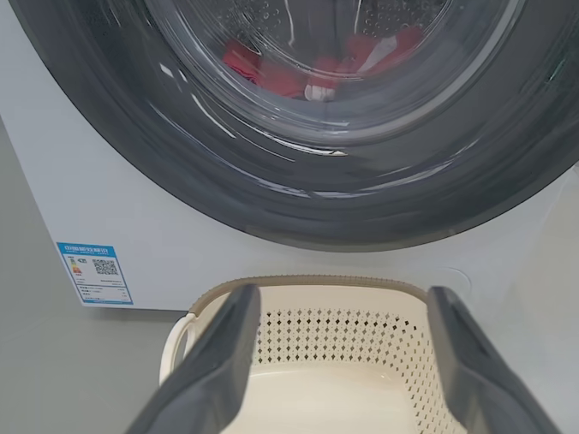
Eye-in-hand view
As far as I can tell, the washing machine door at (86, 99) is 367 mm from the camera.
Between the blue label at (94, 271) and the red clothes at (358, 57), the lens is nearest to the red clothes.
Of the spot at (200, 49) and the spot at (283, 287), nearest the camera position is the spot at (200, 49).
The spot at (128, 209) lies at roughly 472 mm from the camera.
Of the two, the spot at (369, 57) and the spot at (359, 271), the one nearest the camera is the spot at (369, 57).
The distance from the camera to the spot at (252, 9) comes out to 399 mm.
